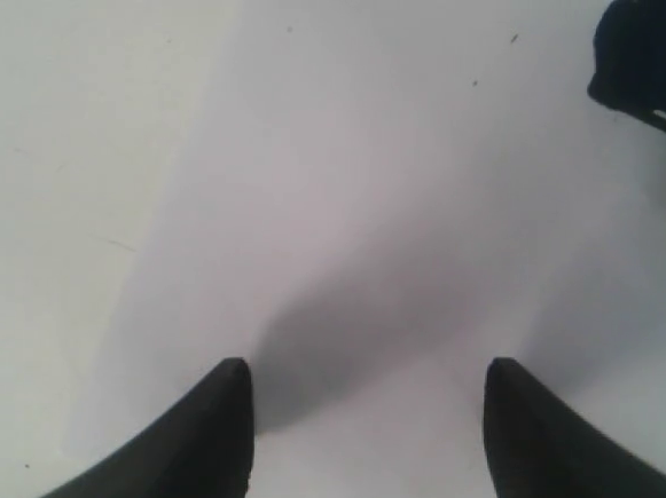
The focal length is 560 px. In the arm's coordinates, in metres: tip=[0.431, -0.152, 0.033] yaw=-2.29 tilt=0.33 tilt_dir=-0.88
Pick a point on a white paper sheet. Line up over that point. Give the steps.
White paper sheet: pixel (405, 203)
Where the gripper would land: (367, 391)
Error right in the picture ≈ 0.008 m
Error up in the picture ≈ 0.042 m
Picture right, in the arm's axes = (cos(yaw), sin(yaw)) = (cos(-2.29), sin(-2.29)) = (-0.659, -0.752)
Picture up, in the arm's axes = (-sin(yaw), cos(yaw)) = (0.752, -0.659)
Move = error right * picture right + error up * picture up = 0.008 * (-0.659, -0.752) + 0.042 * (0.752, -0.659) = (0.026, -0.034) m
New position = tip + move = (0.431, -0.152) + (0.026, -0.034) = (0.457, -0.186) m
Length of the move = sqrt(0.026^2 + (-0.034)^2) = 0.043 m
Lined up already (within 0.02 m)? 0.043 >= 0.02, so no
